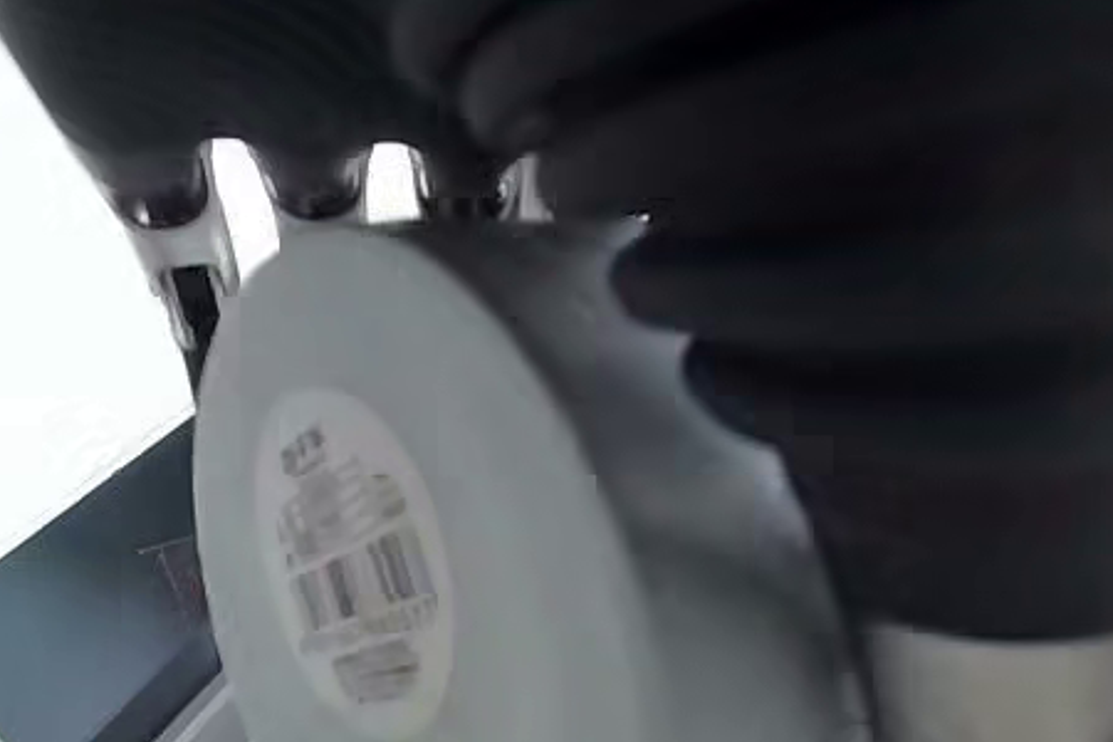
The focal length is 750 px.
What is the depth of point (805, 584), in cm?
7.0
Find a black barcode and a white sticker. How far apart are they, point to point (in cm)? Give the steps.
Black barcode: pixel (379, 572), depth: about 9.3 cm
White sticker: pixel (347, 520), depth: about 9.5 cm
Offset across the image: about 0.8 cm
Depth offset = 9.5 - 9.3 = 0.2 cm
Distance = sqrt(offset across the image^2 + depth offset^2) = sqrt(0.8^2 + 0.2^2) = 0.8 cm
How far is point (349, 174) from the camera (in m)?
0.114
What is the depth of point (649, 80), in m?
0.053
